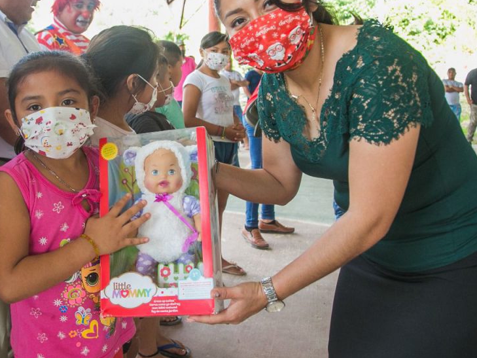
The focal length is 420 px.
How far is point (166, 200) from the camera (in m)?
1.114
